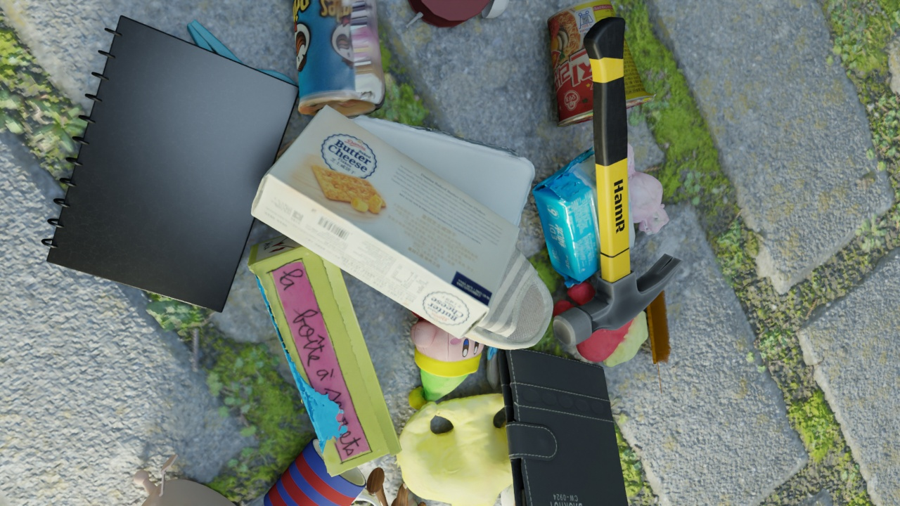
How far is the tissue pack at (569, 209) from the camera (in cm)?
70.2
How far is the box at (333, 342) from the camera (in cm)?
62.8
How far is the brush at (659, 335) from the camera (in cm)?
78.6
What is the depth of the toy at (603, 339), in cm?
75.6
